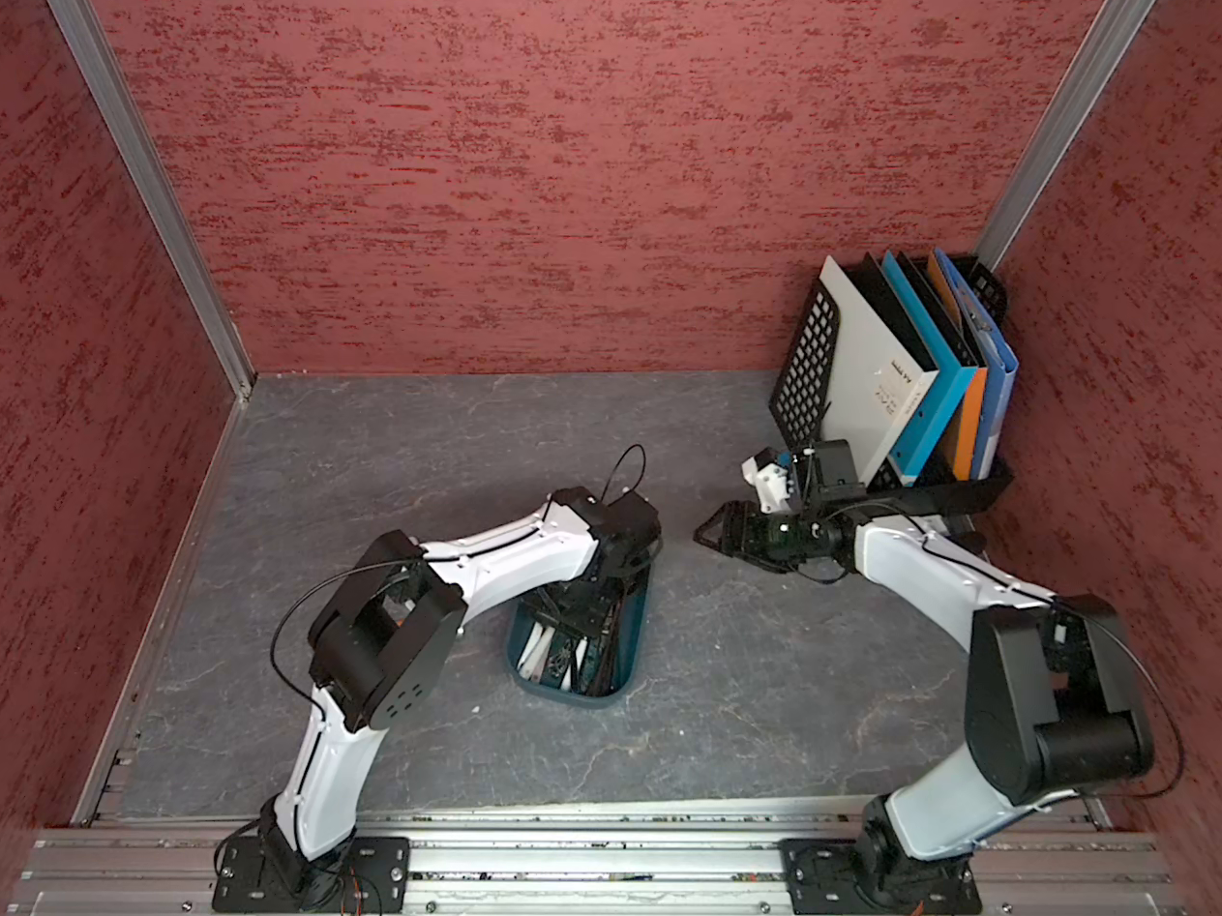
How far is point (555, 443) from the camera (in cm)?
114.5
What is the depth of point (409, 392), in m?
1.21
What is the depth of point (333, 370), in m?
1.27
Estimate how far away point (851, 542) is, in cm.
67.1
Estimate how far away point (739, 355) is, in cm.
123.5
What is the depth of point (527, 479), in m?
1.09
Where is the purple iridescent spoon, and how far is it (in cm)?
(627, 579), 93.6 cm
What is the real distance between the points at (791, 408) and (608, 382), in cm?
31.0
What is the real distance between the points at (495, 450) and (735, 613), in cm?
45.0
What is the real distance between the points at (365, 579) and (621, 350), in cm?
78.4
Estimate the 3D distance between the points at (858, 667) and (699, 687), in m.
0.21
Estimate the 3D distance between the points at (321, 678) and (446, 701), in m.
0.35
